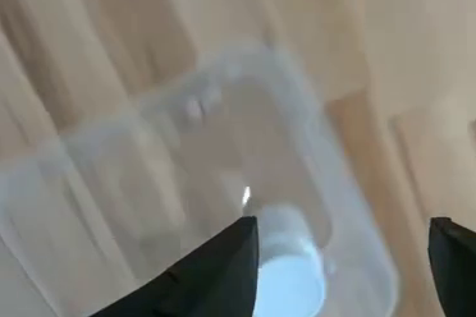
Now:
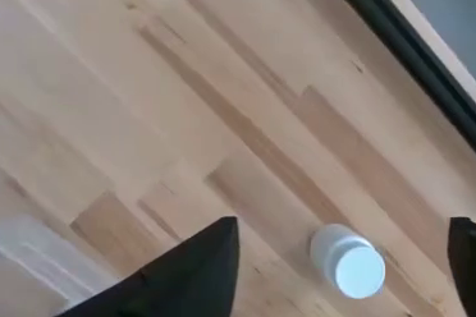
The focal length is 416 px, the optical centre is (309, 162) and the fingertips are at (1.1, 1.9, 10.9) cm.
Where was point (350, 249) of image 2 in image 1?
out of view
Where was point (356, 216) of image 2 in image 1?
out of view
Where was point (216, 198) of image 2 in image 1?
[472, 152]
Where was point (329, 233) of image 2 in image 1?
out of view
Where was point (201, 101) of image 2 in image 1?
out of view
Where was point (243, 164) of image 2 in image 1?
out of view
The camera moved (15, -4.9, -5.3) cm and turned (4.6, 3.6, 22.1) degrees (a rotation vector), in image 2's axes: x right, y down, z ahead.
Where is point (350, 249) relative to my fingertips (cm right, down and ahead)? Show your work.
Match in image 1: out of view, so can't triangulate
Estimated depth ≈ 27.0 cm
Right of the camera = (x - centre x) · depth / focal length = (350 - 309) · 27.0 / 416 = 2.7 cm
Down from the camera = (y - centre y) · depth / focal length = (249 - 162) · 27.0 / 416 = 5.6 cm
From the fingertips = (right, down, depth) - fingertips = (2.7, 5.6, 27.0) - (1.1, 1.9, 10.9) = (1.6, 3.7, 16.1) cm
If I closed now, would that point be between the fingertips? no
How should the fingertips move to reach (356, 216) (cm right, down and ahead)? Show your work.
Match in image 1: out of view, so can't triangulate
Estimated depth ≈ 34.3 cm
Right of the camera = (x - centre x) · depth / focal length = (356 - 309) · 34.3 / 416 = 3.9 cm
Down from the camera = (y - centre y) · depth / focal length = (216 - 162) · 34.3 / 416 = 4.5 cm
From the fingertips = (right, down, depth) - fingertips = (3.9, 4.5, 34.3) - (1.1, 1.9, 10.9) = (2.8, 2.6, 23.4) cm
If I closed now, would that point be between the fingertips? no
